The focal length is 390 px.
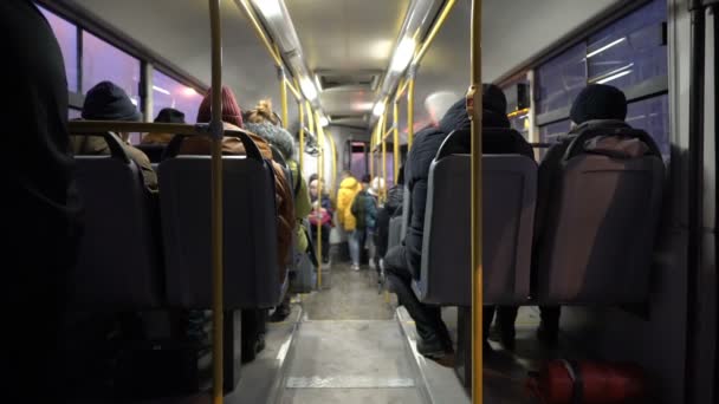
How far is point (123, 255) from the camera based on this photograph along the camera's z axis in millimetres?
1621

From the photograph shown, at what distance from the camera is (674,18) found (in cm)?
171

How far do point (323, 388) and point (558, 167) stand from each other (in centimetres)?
171

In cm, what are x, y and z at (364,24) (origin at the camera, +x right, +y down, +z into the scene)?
(5, -164, 358)

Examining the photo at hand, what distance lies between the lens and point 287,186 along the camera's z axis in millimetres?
1944

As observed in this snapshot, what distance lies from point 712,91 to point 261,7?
8.58 feet

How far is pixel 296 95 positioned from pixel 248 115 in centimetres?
149

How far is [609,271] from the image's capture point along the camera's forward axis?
1793 mm

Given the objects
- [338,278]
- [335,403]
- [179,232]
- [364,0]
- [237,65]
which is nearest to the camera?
[179,232]

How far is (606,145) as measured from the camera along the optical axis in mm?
1743

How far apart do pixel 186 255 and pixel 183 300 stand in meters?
0.21

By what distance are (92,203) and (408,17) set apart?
101 inches

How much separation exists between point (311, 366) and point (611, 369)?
1657 mm

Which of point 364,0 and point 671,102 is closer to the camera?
point 671,102

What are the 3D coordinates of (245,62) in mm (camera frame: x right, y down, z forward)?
(-1227, -1507, 4184)

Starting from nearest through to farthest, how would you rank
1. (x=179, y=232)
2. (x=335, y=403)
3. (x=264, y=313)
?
(x=179, y=232) → (x=335, y=403) → (x=264, y=313)

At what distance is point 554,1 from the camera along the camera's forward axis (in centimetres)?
248

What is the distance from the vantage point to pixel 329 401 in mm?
2072

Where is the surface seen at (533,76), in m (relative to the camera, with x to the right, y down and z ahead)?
(1.53, -1.11, 3.42)

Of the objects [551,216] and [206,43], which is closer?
[551,216]

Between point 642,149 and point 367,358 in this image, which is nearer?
point 642,149

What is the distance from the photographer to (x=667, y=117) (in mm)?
1987

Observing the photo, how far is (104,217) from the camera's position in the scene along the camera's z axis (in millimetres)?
1581
